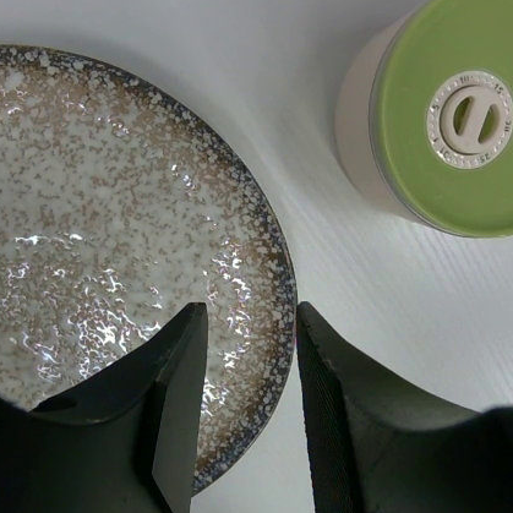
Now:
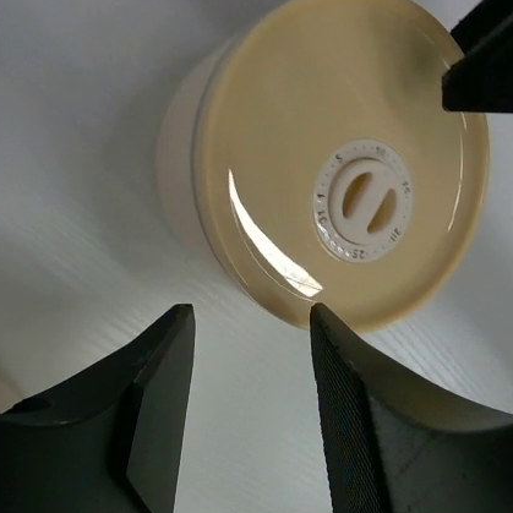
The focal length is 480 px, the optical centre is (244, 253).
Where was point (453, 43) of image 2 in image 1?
moved
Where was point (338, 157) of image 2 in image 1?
moved
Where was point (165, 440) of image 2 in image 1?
on the gripper
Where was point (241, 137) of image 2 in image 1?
out of view
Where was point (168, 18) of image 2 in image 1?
out of view
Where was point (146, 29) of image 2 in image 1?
out of view
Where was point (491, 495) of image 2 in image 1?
on the gripper
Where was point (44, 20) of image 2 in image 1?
out of view
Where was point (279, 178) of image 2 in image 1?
out of view
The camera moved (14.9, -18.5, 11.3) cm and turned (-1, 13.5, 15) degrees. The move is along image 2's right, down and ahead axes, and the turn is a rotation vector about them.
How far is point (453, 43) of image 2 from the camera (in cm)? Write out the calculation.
In image 1: it moved, so can't triangulate
Depth ≈ 16.3 cm
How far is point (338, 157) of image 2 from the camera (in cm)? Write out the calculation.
In image 1: it moved, so can't triangulate
Depth ≈ 15.2 cm
